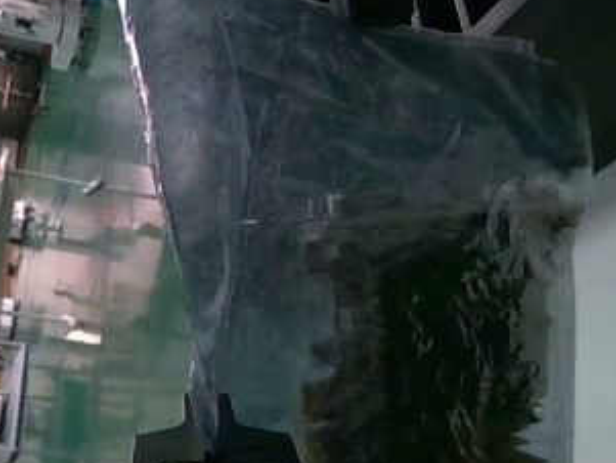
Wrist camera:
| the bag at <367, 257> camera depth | 0.21 m |
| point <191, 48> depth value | 0.20 m |
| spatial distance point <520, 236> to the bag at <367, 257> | 0.05 m |
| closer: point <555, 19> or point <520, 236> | Point <520, 236> |
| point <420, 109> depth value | 0.23 m |
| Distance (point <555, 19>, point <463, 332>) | 0.16 m |
